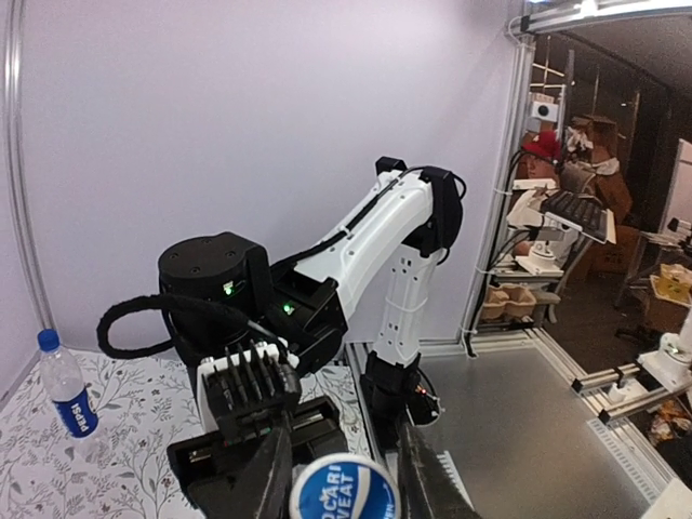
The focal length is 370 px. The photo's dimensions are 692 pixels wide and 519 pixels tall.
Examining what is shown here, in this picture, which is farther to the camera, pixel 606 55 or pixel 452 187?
pixel 606 55

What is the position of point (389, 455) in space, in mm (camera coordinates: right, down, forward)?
(77, 330, 543)

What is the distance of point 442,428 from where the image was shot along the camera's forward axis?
60.4cm

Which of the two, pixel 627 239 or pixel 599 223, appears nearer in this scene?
pixel 599 223

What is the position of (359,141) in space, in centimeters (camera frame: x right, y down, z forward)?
(3.1, -20.9, 65.7)

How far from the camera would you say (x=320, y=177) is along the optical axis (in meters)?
0.674

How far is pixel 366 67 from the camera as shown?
0.606 meters

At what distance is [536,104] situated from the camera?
64.0 cm

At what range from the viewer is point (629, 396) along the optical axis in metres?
0.656

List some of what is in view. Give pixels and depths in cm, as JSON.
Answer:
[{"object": "wall", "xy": [217, 108], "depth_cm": 59.9}]

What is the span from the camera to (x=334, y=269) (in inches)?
12.61

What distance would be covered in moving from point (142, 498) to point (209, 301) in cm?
43.7

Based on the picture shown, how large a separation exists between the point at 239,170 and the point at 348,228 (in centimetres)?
37.3

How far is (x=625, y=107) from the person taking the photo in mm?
3227

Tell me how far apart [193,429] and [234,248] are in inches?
18.64

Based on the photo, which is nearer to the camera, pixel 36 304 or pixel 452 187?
pixel 452 187

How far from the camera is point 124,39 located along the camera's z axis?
1.696 feet

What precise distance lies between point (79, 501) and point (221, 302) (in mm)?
483
